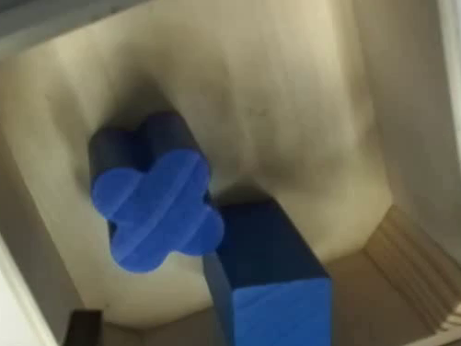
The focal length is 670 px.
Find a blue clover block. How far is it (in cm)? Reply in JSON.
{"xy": [150, 167], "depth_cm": 19.5}
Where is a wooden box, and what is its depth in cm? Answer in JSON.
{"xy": [272, 28], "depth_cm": 22.0}
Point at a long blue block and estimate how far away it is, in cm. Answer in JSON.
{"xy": [269, 282], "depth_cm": 19.8}
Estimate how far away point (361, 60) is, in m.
0.226
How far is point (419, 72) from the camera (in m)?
0.186
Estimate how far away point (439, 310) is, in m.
0.217
